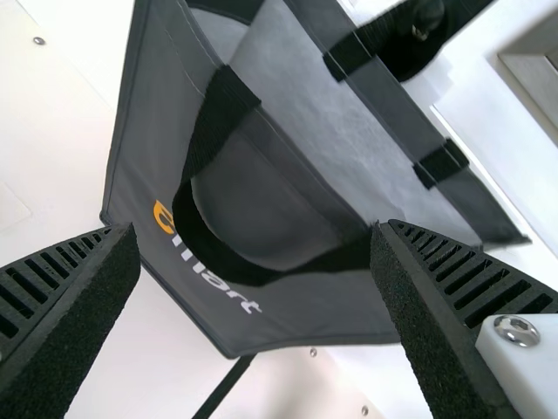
How much farther from the camera is the point at x=500, y=158 than the point at x=384, y=329?
(1) 13.7 centimetres (2) 7.6 centimetres
1
What's the distance from my viewpoint to the point at x=167, y=353?
(1) 101.3 centimetres (2) 47.4 centimetres
2
Determine whether the point at x=361, y=375 or the point at x=157, y=315 is closer to the camera.
(1) the point at x=361, y=375 (2) the point at x=157, y=315
2
in the picture how much farther away the point at x=49, y=236 is than the point at x=334, y=191
(1) 27.0 centimetres (2) 6.1 centimetres (3) 10.0 centimetres (4) 16.4 centimetres
1
